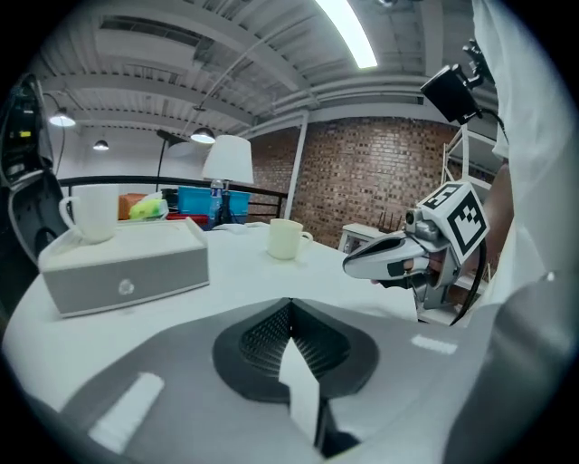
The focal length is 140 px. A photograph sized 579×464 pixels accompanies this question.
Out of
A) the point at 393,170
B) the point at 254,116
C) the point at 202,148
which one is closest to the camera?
the point at 393,170

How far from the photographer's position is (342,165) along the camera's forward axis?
1.879m

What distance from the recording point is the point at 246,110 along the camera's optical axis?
2.690 metres

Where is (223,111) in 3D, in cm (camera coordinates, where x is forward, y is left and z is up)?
(238.1, 152.8, 276.5)

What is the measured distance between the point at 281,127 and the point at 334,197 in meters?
1.973

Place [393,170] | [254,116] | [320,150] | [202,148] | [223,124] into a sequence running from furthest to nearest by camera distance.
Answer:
[202,148]
[223,124]
[254,116]
[320,150]
[393,170]

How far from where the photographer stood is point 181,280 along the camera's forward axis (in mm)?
160

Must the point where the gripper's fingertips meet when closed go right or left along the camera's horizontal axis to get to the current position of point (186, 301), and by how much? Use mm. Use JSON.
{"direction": "left", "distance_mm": 152}

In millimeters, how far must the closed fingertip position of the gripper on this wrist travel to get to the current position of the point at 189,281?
169

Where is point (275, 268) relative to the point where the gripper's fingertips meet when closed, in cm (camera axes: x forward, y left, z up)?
(18.5, 3.8, -3.0)

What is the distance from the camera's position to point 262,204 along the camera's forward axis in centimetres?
234.9

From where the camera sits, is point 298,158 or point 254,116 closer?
point 298,158

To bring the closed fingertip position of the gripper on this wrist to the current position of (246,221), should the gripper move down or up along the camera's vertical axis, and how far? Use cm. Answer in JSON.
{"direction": "up", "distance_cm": 10.6}

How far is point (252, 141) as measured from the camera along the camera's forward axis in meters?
3.165

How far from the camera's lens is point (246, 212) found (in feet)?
2.819

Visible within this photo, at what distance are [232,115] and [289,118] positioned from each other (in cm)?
148.7

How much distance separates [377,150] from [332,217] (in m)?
1.173

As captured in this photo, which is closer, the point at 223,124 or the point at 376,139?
the point at 376,139

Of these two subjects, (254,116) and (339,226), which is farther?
(254,116)

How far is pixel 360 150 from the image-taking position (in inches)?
66.25

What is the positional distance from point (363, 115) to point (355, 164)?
2.712 feet

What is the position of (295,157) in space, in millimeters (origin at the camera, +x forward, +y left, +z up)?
(2410, -121, 1407)

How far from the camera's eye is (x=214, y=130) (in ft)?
12.246

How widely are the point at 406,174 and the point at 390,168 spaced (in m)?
0.228

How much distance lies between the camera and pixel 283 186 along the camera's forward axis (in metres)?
2.633

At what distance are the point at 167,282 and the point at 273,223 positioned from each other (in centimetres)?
25.3

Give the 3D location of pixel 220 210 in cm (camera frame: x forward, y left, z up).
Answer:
(55.1, 29.7, 8.9)
